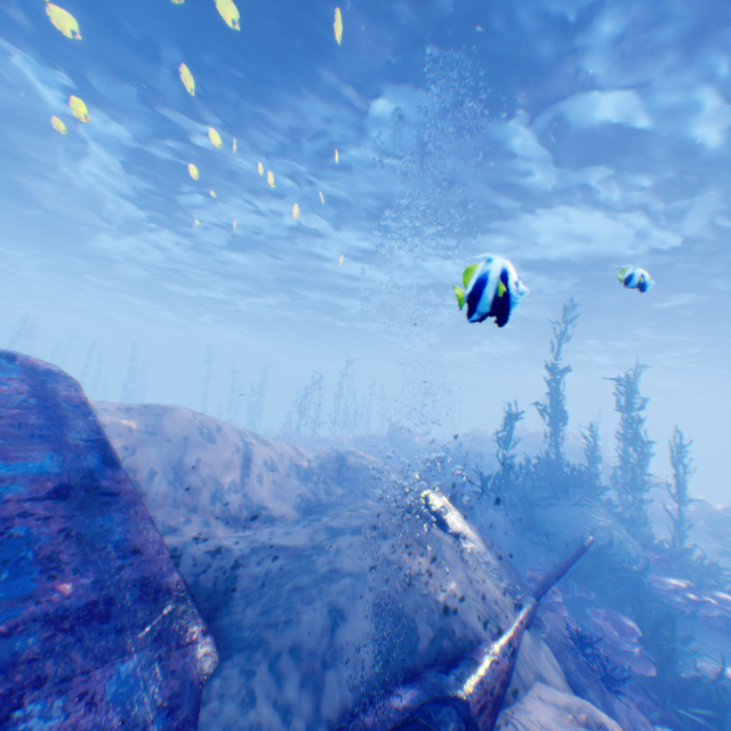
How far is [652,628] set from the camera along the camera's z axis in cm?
757

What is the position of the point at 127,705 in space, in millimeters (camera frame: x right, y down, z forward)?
(-2110, 3011, 3238)

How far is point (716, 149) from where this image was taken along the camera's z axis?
10656mm

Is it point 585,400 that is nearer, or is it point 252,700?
point 252,700

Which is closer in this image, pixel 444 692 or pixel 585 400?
pixel 444 692

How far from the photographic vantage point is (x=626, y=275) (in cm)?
441

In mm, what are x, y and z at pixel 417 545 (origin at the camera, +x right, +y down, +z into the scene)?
(776, 2686, 5457)

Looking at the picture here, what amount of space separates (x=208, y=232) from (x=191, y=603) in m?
20.7

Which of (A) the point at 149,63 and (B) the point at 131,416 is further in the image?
(A) the point at 149,63

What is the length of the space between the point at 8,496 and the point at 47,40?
13101 mm

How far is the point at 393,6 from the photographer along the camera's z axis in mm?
8117

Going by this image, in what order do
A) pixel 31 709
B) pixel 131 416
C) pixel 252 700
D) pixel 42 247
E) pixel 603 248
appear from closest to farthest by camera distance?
pixel 31 709
pixel 252 700
pixel 131 416
pixel 603 248
pixel 42 247

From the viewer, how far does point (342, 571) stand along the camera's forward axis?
189 inches

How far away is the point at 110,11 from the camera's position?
909 centimetres

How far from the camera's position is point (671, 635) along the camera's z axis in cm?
755

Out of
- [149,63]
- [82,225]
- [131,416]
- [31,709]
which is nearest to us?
[31,709]

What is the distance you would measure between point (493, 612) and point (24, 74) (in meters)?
18.7

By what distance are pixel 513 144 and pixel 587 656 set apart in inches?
510

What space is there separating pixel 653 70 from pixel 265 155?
1171 cm

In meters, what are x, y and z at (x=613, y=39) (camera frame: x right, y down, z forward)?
(5.55, -7.29, 8.17)

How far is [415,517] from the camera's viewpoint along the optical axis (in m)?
6.55

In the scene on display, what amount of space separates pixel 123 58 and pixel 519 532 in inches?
686

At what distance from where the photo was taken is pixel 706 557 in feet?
44.8
